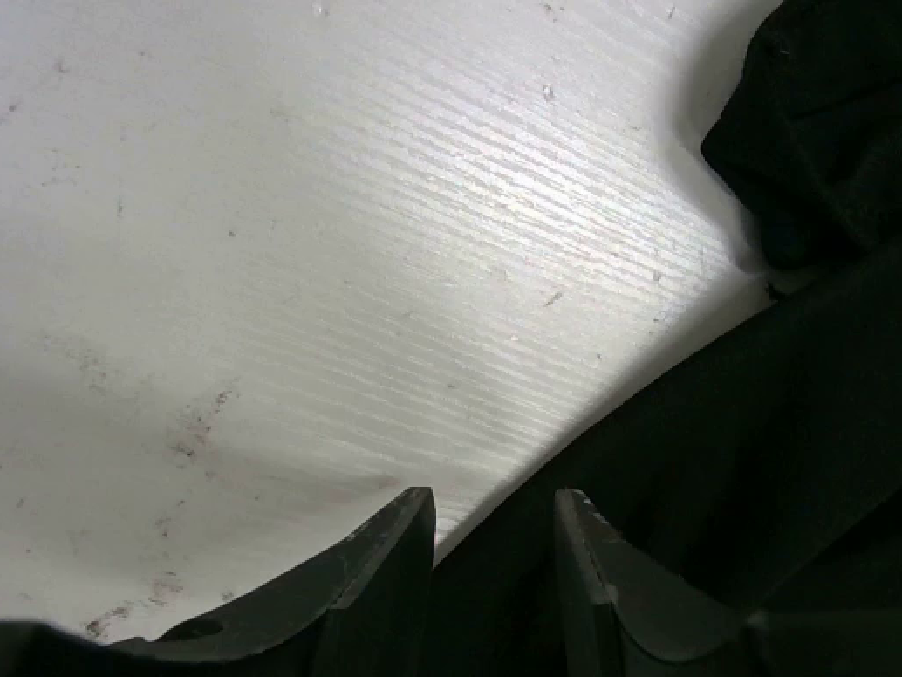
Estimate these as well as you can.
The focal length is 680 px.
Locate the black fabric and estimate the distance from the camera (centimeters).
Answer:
<874, 402>, 18.3 centimeters
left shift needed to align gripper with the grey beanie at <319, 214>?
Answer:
No grey beanie in view, so I can't say.
